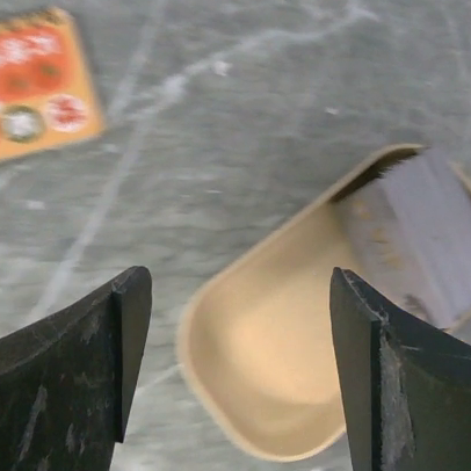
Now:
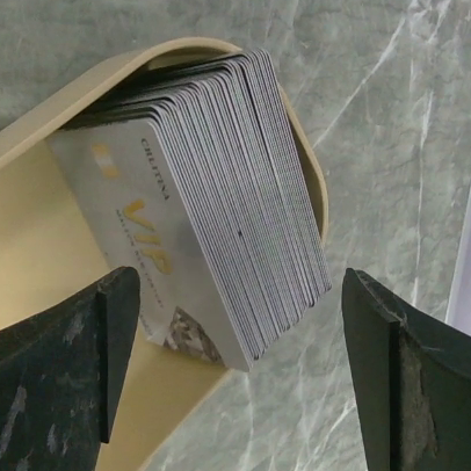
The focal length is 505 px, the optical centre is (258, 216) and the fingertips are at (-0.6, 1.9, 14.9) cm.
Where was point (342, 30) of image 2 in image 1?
out of view
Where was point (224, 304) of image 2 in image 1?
[431, 278]
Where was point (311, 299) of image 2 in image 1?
out of view
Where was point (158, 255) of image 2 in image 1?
[393, 259]
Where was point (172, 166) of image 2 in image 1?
[392, 201]
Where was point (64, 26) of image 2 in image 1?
[338, 156]
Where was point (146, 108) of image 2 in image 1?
[375, 177]
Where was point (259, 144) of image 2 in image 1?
[441, 190]
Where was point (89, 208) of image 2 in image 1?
[353, 244]
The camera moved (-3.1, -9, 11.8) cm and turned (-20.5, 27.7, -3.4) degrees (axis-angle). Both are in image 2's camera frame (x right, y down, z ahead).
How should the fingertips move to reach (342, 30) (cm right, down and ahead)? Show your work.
Match in image 1: out of view, so can't triangulate
Depth by eye ≈ 23.5 cm
Right of the camera = (x - centre x) * depth / focal length = (342 - 258) * 23.5 / 505 = 3.9 cm
Down from the camera = (y - centre y) * depth / focal length = (30 - 216) * 23.5 / 505 = -8.7 cm
From the fingertips = (right, down, depth) - fingertips = (3.9, -8.7, 23.5) - (-0.6, 1.9, 14.9) = (4.5, -10.6, 8.6) cm
Is that point where the fingertips would close? no
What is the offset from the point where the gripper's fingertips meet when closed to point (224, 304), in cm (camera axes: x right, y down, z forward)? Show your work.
Match in image 1: (431, 278)
Lens distortion: small
With the camera's turn undone = (431, 278) rotated by (20.5, -27.7, 3.4) degrees = (180, 95)
Parallax in y = 95 - 304 = -209 px
Pixels from centre = 95 - 216 = -121 px
Depth = (focal length * move down - pixels from centre * move ahead) / parallax = (505 * (-9) - (-121) * 11.8) / (-209) = (-4545 - (-1427.8)) / (-209) = -3117.2 / (-209) = 14.9 cm
Right of the camera = (x - centre x) * depth / focal length = (224 - 258) * 14.9 / 505 = -1.0 cm
Down from the camera = (y - centre y) * depth / focal length = (304 - 216) * 14.9 / 505 = 2.6 cm
From the fingertips = (right, down, depth) - fingertips = (-1.0, 2.6, 14.9) - (-0.6, 1.9, 14.9) = (-0.4, 0.7, 0.0) cm
Is that point where the fingertips would close? yes
